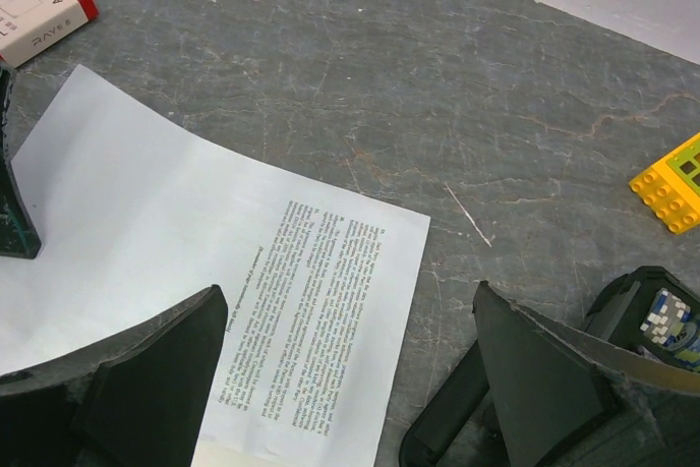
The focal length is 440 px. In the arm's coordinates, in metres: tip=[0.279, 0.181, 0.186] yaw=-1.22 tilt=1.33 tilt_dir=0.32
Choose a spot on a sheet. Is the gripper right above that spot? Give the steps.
Sheet: pixel (168, 218)
Where the gripper would land: (317, 375)
Gap right in the picture ~ -0.119 m
Gap up in the picture ~ 0.114 m
Picture right, in the arm's axes = (cos(yaw), sin(yaw)) = (cos(-1.22), sin(-1.22)) = (0.344, -0.939)
Picture up, in the arm's axes = (-sin(yaw), cos(yaw)) = (0.939, 0.344)
Move = gap right * picture right + gap up * picture up = -0.119 * (0.344, -0.939) + 0.114 * (0.939, 0.344) = (0.066, 0.151) m
Target = tip + move = (0.279, 0.181) + (0.066, 0.151) = (0.345, 0.332) m
Distance to move = sqrt(0.066**2 + 0.151**2) = 0.165 m
Lined up (within 0.02 m)? 0.165 >= 0.02, so no
